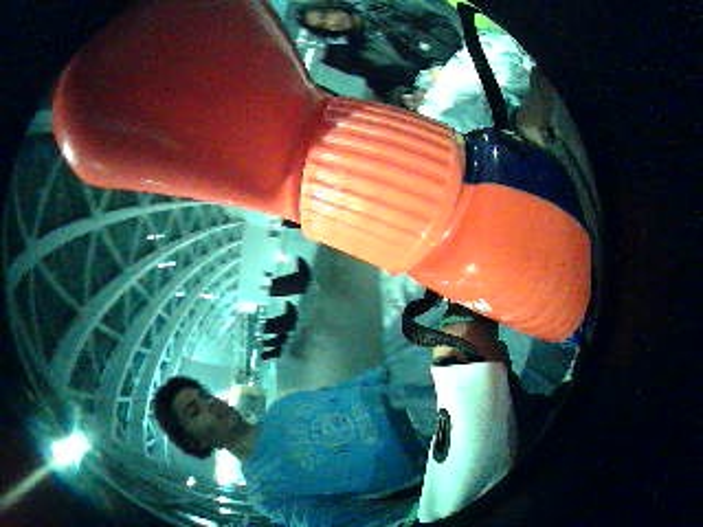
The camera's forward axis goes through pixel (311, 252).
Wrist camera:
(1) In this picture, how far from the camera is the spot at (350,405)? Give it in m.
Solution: 0.349 m
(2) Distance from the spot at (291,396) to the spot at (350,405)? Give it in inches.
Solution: 8.8 in
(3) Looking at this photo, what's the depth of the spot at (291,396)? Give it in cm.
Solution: 46.4 cm
